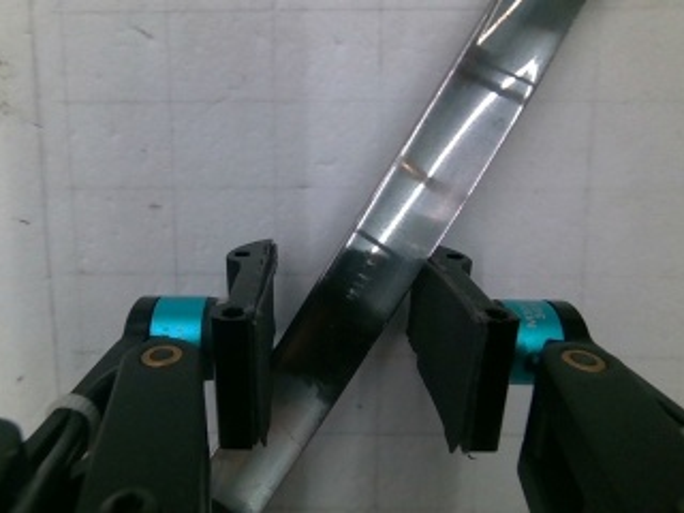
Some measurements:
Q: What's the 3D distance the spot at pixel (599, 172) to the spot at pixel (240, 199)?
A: 8.3 centimetres
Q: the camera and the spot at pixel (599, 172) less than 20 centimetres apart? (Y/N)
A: Y
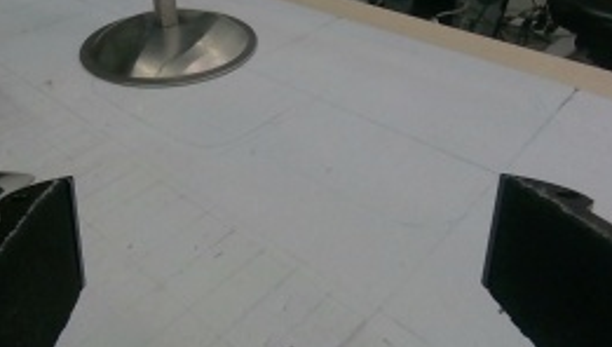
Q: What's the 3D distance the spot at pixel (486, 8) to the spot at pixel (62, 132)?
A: 163.7 centimetres
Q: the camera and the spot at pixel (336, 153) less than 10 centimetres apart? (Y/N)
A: N
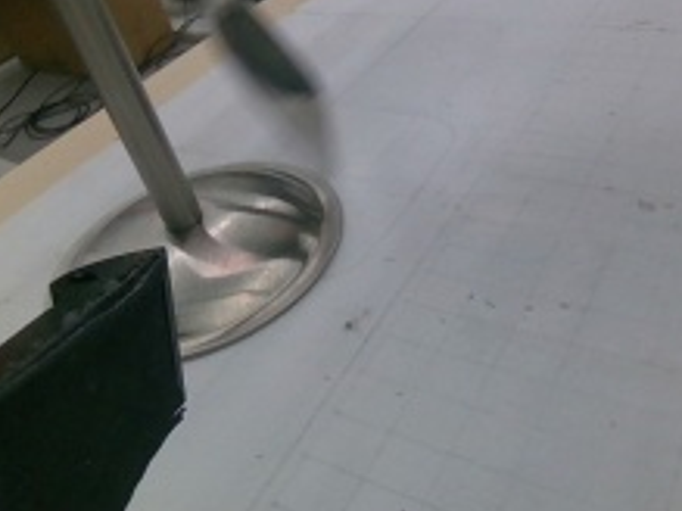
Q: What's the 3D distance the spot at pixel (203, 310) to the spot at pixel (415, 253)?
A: 9.9 centimetres
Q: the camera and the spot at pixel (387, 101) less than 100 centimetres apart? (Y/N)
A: Y
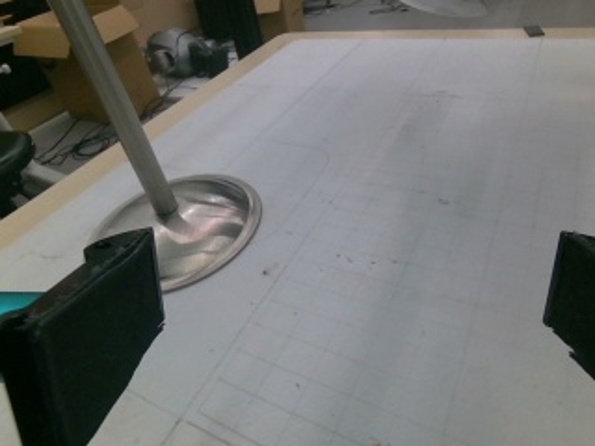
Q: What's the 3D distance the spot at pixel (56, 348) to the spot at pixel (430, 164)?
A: 33.7 centimetres
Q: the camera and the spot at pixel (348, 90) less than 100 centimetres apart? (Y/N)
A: Y
